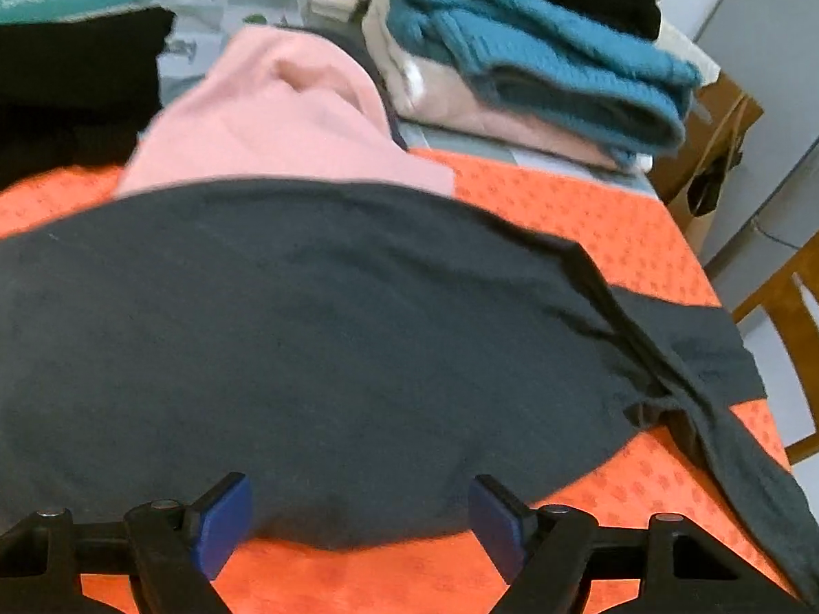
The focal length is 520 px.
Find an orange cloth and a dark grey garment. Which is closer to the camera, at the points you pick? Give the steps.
Orange cloth: at (635, 247), depth ≈ 44.2 cm
Dark grey garment: at (364, 349), depth ≈ 23.6 cm
Depths: 23.6 < 44.2
Closer to the camera: dark grey garment
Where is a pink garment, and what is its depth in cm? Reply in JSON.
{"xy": [284, 104], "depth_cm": 27.9}
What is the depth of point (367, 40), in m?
0.503
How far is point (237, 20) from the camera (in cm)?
50.4
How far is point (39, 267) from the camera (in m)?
0.207
